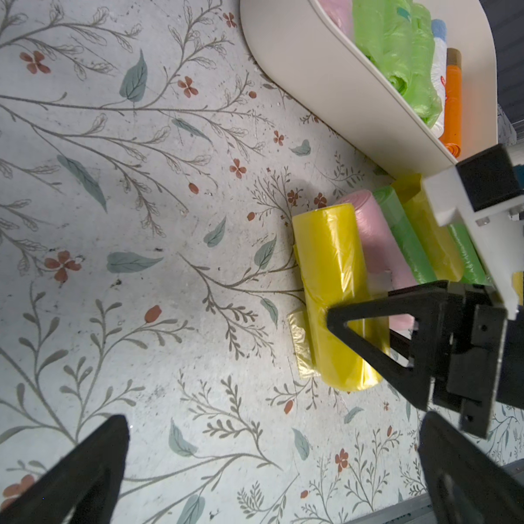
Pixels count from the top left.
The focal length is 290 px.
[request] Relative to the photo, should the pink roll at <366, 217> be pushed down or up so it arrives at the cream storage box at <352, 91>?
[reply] up
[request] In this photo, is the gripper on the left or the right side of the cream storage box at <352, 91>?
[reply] left
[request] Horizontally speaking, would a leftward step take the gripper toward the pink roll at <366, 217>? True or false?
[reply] False
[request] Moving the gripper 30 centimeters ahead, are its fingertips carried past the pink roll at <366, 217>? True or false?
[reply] True
